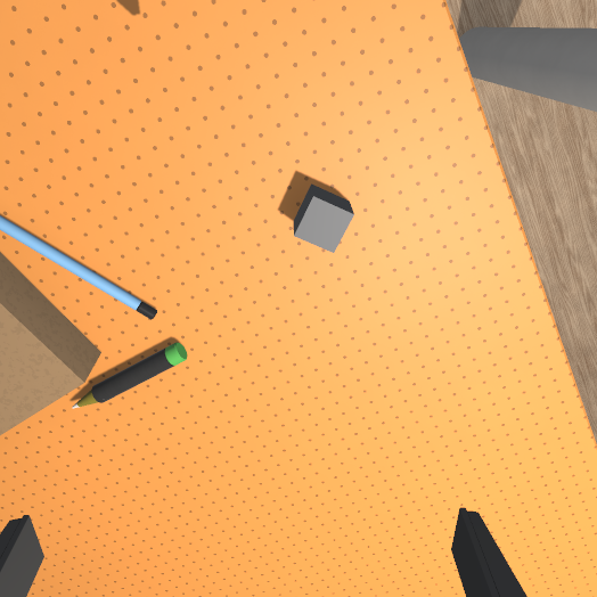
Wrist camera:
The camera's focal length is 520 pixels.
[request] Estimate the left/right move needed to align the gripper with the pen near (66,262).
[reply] Left by 144 mm.
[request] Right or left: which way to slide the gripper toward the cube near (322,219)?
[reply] Right.
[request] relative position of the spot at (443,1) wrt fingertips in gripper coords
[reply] Right by 101 mm; up by 111 mm; forward by 268 mm.
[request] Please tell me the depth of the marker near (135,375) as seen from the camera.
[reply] Approximately 404 mm.
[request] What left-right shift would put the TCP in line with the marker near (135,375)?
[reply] Left by 107 mm.
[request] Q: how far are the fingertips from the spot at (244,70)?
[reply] Approximately 278 mm.
